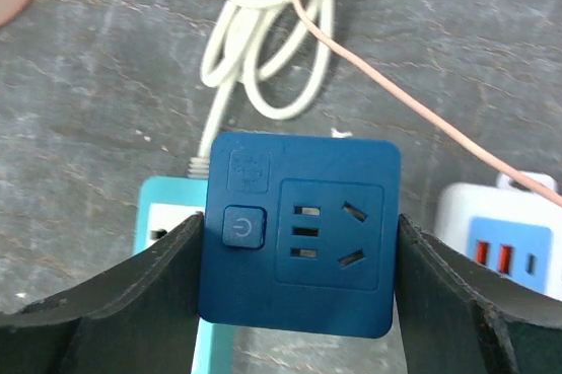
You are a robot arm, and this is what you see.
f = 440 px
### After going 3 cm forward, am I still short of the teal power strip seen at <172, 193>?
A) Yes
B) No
A

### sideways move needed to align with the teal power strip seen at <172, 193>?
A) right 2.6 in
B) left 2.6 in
B

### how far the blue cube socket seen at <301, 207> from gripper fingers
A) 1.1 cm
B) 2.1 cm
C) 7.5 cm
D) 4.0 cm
B

